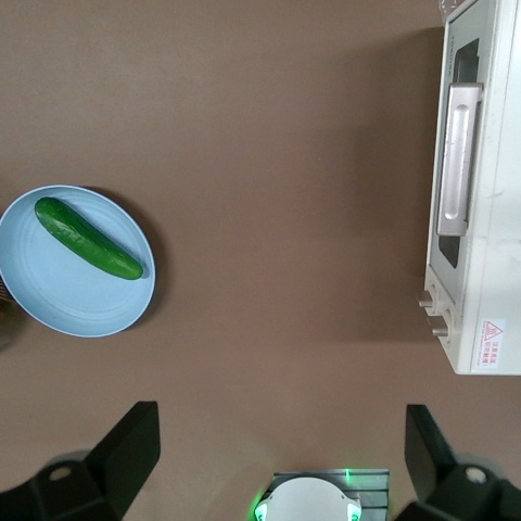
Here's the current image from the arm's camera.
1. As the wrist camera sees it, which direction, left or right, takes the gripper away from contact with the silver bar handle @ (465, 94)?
Left.
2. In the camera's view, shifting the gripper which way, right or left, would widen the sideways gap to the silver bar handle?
Left.
